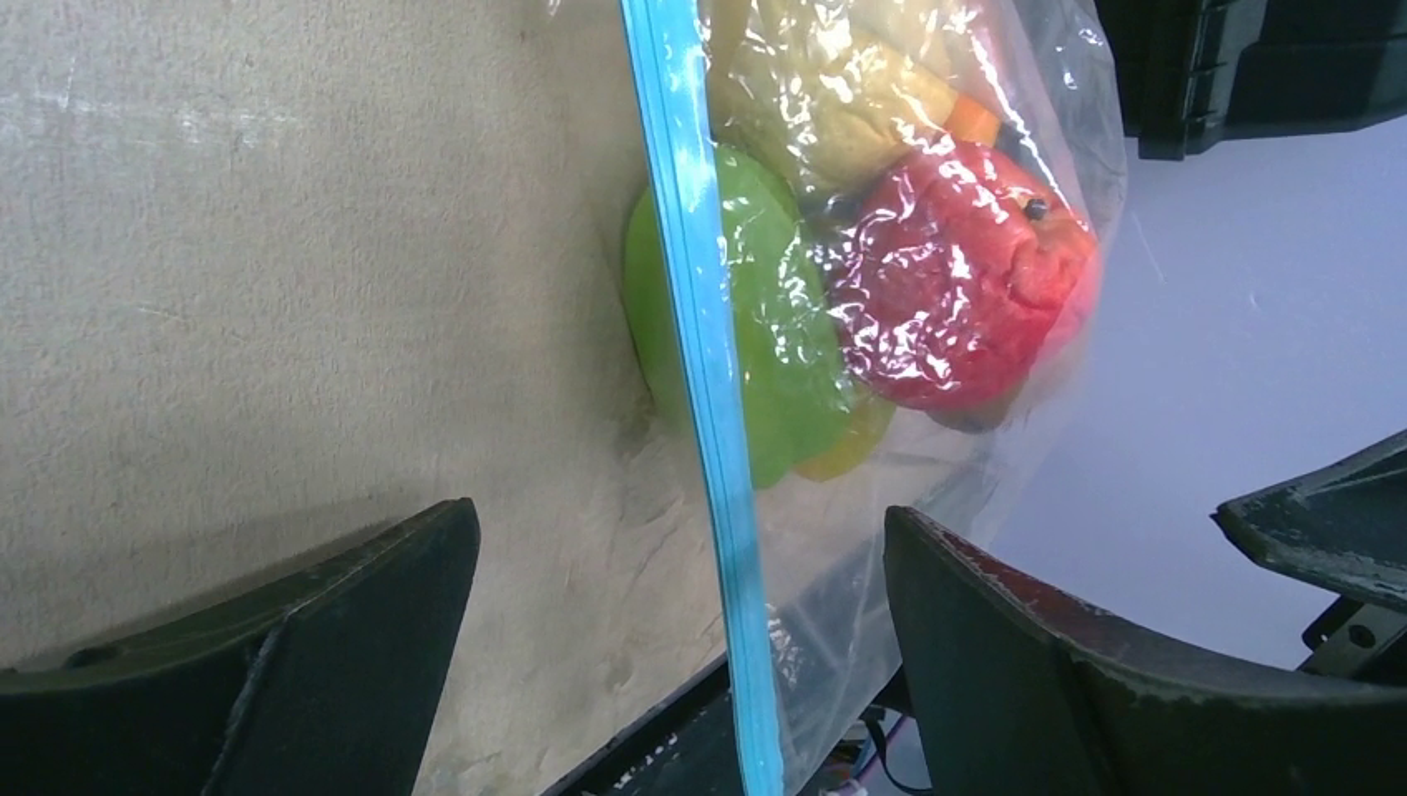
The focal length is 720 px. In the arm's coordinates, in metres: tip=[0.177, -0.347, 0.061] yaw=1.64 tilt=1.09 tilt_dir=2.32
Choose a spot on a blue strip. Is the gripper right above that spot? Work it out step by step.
Blue strip: at (710, 385)
Where the gripper would land: (505, 470)
Gap right in the picture ≈ -0.002 m
Gap up in the picture ≈ 0.030 m
Picture right, in the arm's axes = (cos(yaw), sin(yaw)) = (cos(1.64), sin(1.64)) = (-0.069, 0.998)
Picture up, in the arm's axes = (-sin(yaw), cos(yaw)) = (-0.998, -0.069)
Move = gap right * picture right + gap up * picture up = -0.002 * (-0.069, 0.998) + 0.030 * (-0.998, -0.069) = (-0.030, -0.004) m
New position = tip + move = (0.177, -0.347) + (-0.030, -0.004) = (0.147, -0.351) m
Distance to move = sqrt((-0.030)^2 + (-0.004)^2) = 0.030 m
Lined up (within 0.02 m)? 0.030 >= 0.02, so no
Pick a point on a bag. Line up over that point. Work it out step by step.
Bag: at (876, 211)
Where the gripper would land: (505, 470)
Gap right in the picture ≈ 0.058 m
Gap up in the picture ≈ 0.063 m
Picture right, in the arm's axes = (cos(yaw), sin(yaw)) = (cos(1.64), sin(1.64)) = (-0.069, 0.998)
Picture up, in the arm's axes = (-sin(yaw), cos(yaw)) = (-0.998, -0.069)
Move = gap right * picture right + gap up * picture up = 0.058 * (-0.069, 0.998) + 0.063 * (-0.998, -0.069) = (-0.067, 0.054) m
New position = tip + move = (0.177, -0.347) + (-0.067, 0.054) = (0.110, -0.293) m
Distance to move = sqrt((-0.067)^2 + 0.054^2) = 0.086 m
Lined up before moving (within 0.02 m)? 0.086 >= 0.02, so no
